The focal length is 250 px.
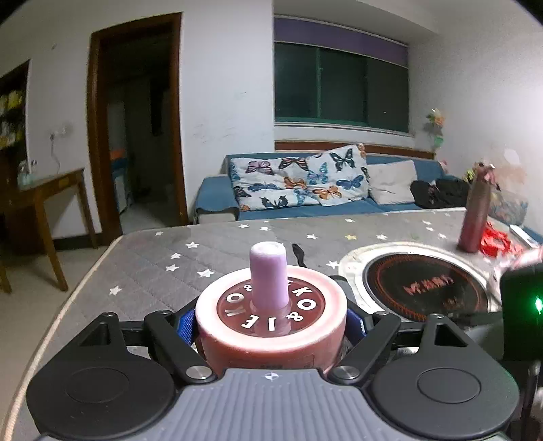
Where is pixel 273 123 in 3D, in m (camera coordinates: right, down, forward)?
(-0.012, -0.928, 1.856)

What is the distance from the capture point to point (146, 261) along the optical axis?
0.411 meters

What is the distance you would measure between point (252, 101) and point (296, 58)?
106.5 centimetres

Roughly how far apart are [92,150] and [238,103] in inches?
49.55

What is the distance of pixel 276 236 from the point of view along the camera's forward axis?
50.4 cm

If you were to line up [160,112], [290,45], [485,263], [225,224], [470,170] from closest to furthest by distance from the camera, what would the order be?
1. [485,263]
2. [225,224]
3. [470,170]
4. [290,45]
5. [160,112]

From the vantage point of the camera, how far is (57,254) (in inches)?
67.60

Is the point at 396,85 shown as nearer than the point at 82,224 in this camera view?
No

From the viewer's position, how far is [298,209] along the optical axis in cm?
164.3

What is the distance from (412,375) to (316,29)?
313.4cm

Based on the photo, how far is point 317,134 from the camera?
2427 mm

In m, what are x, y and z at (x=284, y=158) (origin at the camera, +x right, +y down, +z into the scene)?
(0.073, -0.596, 1.783)

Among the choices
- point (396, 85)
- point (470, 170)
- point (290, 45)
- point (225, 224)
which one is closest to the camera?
point (225, 224)

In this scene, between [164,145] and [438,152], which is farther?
[164,145]

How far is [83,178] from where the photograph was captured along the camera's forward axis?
163.3 centimetres

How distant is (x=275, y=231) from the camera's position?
1.738 feet

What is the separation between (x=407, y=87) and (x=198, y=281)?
3.421m

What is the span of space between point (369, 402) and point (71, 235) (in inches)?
100.26

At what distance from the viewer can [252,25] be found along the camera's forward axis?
1469mm

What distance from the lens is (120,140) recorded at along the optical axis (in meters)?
3.001

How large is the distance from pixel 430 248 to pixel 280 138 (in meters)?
2.186

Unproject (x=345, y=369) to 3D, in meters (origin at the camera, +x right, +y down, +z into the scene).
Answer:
(0.020, 0.036, 0.062)

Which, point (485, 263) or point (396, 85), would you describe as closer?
point (485, 263)
